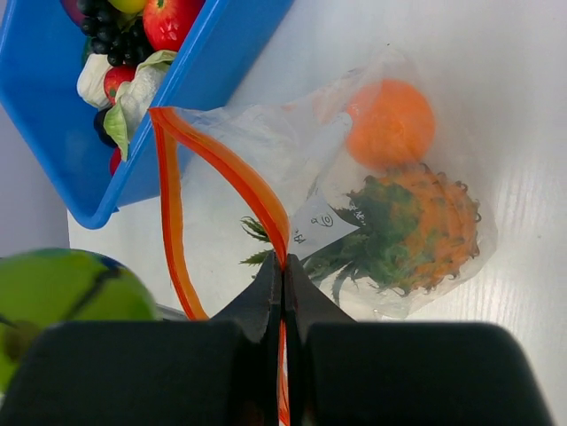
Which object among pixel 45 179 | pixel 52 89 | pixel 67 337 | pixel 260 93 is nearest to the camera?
pixel 67 337

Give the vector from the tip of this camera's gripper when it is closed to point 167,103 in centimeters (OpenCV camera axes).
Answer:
(-11.4, -12.9, 18.6)

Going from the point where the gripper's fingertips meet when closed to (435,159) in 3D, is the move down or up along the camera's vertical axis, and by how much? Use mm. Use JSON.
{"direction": "up", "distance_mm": 74}

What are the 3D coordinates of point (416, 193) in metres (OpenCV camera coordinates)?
(0.105, -0.018, 0.279)

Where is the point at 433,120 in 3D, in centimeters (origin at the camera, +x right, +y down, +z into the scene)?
(13.9, -9.1, 32.7)

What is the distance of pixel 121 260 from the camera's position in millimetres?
597

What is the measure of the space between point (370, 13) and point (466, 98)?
12.9 centimetres

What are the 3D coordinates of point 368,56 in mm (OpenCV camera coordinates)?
(83, -163, 351)

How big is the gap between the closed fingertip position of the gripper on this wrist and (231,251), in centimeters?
33.0

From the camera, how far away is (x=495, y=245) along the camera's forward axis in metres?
0.315

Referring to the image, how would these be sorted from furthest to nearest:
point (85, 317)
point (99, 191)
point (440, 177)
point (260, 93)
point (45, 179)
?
point (45, 179) → point (99, 191) → point (260, 93) → point (440, 177) → point (85, 317)

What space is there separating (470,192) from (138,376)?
0.344 m

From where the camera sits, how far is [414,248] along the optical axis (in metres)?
0.259

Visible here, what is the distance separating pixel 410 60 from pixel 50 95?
51.1 centimetres

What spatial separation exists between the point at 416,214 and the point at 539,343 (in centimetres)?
17.5

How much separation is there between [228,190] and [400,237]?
26.5 centimetres

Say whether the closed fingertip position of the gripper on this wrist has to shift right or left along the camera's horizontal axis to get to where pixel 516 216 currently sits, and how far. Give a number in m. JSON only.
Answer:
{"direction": "right", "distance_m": 0.205}

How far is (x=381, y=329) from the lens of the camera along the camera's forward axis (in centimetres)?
3.4

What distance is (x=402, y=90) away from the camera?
0.332 metres

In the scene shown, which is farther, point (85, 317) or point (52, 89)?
point (52, 89)

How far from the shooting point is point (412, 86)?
1.094 feet

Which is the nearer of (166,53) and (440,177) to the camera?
(440,177)

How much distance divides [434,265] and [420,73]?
18.6 cm

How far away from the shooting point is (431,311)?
1.146ft

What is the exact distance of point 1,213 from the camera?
611mm

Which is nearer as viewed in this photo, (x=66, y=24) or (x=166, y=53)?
(x=166, y=53)

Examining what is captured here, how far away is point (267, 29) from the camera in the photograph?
1.253ft
